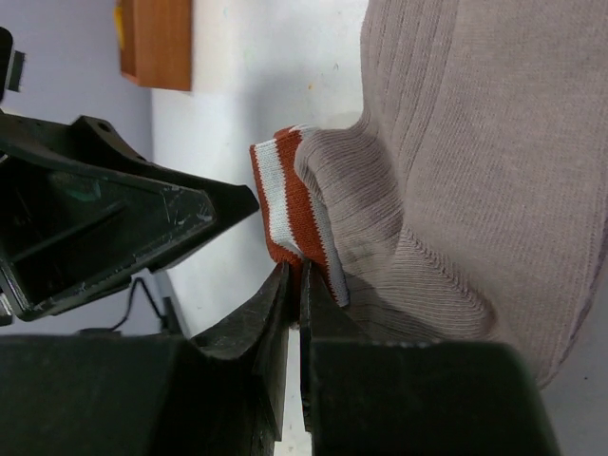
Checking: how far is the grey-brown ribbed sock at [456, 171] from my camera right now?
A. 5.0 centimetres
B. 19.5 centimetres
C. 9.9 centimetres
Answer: C
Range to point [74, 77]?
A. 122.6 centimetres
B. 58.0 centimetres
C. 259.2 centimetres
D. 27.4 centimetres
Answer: B
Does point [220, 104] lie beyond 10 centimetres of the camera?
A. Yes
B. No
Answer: A
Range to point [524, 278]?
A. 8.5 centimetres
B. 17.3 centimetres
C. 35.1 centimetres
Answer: A
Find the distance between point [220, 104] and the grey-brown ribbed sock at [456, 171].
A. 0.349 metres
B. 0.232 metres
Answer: B
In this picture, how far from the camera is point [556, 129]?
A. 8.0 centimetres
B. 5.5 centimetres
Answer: A
